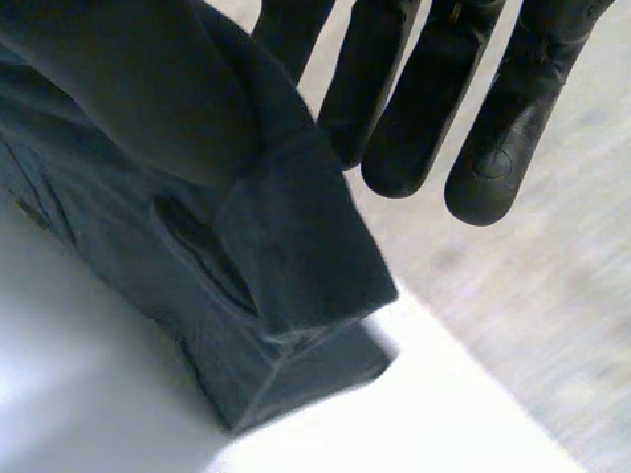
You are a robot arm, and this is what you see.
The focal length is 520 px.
Of the spot at (511,392) and the spot at (469,467), the more remote from the camera is the spot at (511,392).
Between the spot at (321,427) and the spot at (525,212), the distance is 36.5 centimeters.
The direct distance between the spot at (605,365) and the spot at (511,392) works out to 10.5 centimeters.
